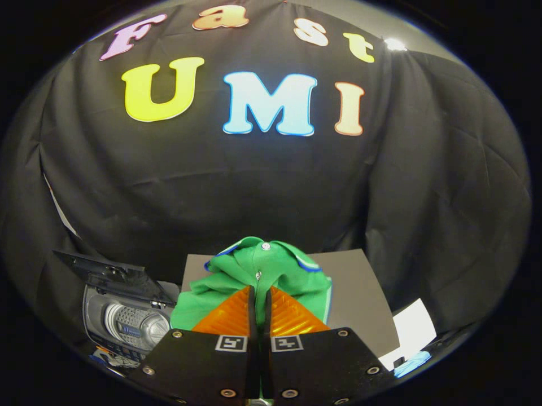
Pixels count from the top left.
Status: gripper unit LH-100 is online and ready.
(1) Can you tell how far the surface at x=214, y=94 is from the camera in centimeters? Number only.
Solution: 55.1
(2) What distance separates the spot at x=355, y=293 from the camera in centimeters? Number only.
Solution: 29.3
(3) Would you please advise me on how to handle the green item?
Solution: Please grip it gently by a fold of the fabric and lift it slowly, so that it doesn't slip or snag.
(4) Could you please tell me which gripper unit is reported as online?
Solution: The gripper unit reported as online is LH-100.
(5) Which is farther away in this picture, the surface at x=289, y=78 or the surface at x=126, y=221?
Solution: surface at x=126, y=221
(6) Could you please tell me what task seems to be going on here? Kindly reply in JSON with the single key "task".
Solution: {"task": "gripping or handling a piece of fabric"}
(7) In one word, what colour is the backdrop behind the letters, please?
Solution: Black
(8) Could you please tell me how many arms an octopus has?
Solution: An octopus has eight arms.
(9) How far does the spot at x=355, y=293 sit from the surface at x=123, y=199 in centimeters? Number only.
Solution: 90.5
